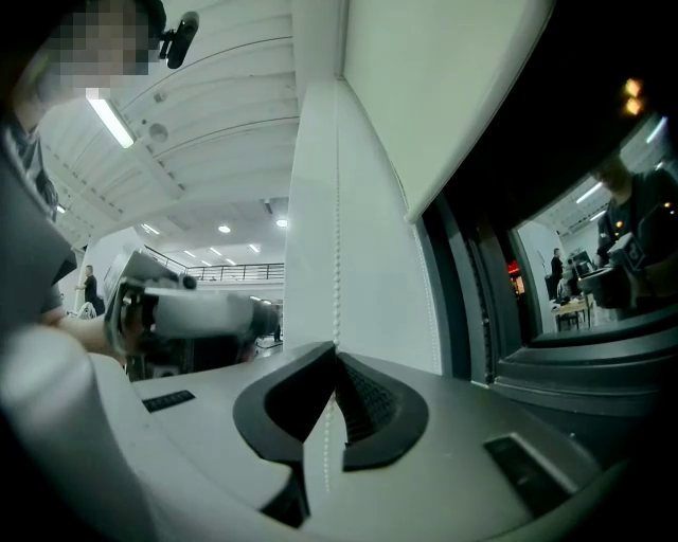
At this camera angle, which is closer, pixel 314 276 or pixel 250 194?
pixel 314 276

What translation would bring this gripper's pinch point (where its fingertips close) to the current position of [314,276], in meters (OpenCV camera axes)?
(-0.023, -0.043, 0.136)

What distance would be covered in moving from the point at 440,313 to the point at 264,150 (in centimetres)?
190.6

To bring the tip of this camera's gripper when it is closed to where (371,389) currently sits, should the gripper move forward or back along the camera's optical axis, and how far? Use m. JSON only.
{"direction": "back", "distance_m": 0.038}

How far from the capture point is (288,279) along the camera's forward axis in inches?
9.36

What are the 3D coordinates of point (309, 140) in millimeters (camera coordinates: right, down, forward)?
(-64, -346, 353)

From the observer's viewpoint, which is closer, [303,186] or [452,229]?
[452,229]

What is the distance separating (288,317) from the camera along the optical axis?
21.8 cm

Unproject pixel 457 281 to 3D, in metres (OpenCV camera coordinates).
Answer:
(0.195, 0.017, 0.217)

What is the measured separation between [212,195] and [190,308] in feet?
7.382

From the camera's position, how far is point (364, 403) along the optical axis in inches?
2.82

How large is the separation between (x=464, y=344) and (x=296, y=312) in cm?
25.8

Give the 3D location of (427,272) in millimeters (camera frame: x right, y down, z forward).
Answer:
(157, 4, 246)

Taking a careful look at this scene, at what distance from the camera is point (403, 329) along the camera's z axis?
0.234 metres

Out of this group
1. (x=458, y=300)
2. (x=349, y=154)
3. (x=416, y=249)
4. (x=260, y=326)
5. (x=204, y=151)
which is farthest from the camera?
(x=204, y=151)

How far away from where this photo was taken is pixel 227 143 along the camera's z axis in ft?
3.759

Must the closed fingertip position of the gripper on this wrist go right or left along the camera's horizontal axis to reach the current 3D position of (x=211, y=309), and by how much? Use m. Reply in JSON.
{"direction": "left", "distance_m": 0.072}

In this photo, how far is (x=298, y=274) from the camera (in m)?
0.241

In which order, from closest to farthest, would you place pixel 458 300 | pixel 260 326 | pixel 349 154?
pixel 260 326 < pixel 458 300 < pixel 349 154

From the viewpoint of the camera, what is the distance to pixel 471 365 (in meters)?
0.174

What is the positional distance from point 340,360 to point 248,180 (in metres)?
2.115

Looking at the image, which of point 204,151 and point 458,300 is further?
point 204,151

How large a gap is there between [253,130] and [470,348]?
6.300 ft

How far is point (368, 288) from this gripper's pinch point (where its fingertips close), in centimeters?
15.6

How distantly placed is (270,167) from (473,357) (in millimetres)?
2074

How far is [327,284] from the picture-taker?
241 mm

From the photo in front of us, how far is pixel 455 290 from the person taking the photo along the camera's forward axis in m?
0.214
